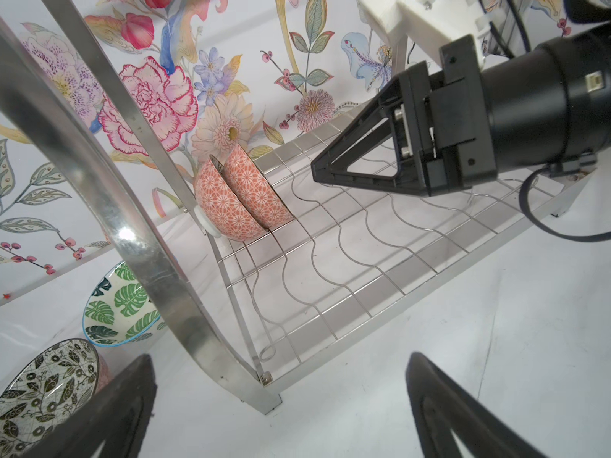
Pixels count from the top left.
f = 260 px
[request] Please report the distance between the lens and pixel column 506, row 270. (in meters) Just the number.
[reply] 0.294
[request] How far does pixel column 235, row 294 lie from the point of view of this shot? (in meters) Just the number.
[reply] 0.331
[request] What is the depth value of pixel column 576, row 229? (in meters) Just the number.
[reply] 0.309
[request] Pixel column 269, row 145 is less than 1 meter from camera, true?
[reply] yep
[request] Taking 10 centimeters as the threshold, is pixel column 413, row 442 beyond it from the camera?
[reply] yep
